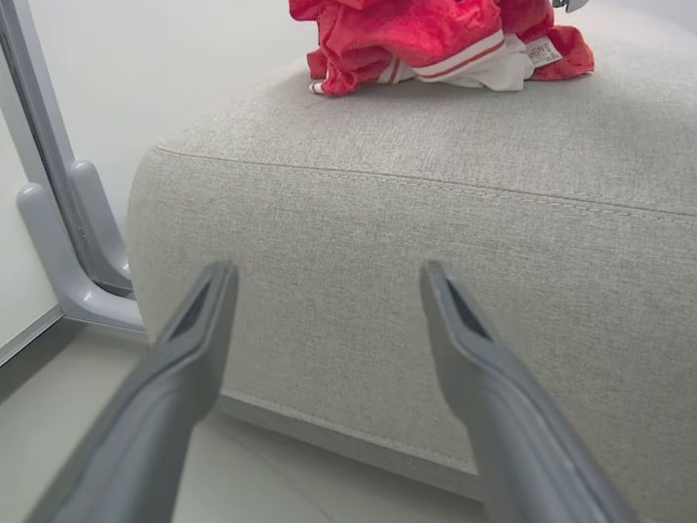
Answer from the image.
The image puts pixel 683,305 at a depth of 24.7 centimetres.
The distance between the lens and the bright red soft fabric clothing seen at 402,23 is 31.8 centimetres.
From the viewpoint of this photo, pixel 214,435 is 54.2 centimetres away.
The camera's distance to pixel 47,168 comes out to 58.6 centimetres.
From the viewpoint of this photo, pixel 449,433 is 35.0 centimetres away.
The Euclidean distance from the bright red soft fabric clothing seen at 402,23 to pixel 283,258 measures 18.1 centimetres.
